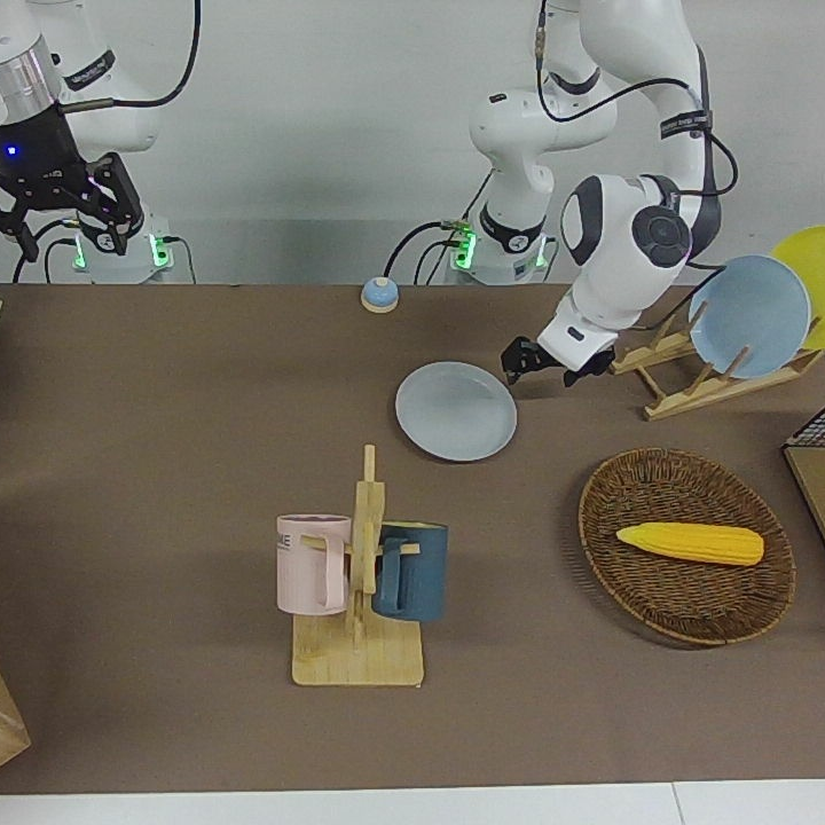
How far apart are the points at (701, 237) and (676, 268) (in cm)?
11.0
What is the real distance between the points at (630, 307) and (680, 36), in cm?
31.4
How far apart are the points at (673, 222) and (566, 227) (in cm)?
13.3
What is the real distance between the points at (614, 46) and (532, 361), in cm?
40.3
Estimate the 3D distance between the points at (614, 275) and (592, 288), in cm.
4.1
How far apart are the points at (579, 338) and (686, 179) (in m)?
0.23
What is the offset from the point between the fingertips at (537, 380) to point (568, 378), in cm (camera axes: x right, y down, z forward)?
4.4, -0.3, -0.9
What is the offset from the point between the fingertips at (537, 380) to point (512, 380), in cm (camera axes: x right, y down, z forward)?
-4.5, 0.1, -2.4
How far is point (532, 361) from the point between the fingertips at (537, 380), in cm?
7.3
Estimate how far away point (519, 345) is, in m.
0.97
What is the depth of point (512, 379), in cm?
104.6
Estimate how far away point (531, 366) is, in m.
1.00
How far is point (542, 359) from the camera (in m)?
0.99
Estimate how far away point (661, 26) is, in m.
0.79
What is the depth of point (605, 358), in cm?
98.9
